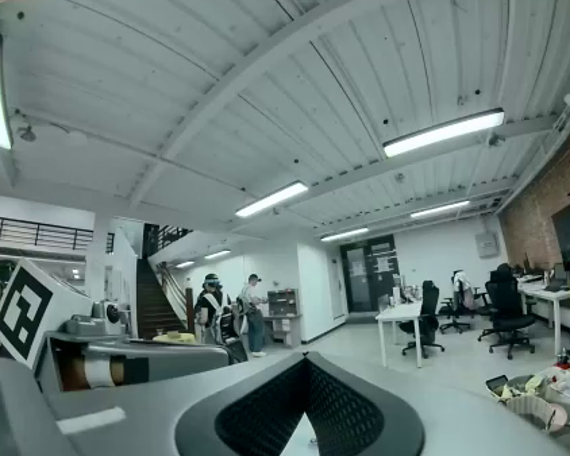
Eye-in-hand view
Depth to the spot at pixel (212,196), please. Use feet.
10.7 feet

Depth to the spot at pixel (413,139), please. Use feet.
5.2 feet

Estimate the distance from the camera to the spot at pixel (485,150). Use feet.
5.6 feet

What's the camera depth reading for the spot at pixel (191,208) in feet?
11.7 feet

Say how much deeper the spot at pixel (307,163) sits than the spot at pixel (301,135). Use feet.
1.6 feet

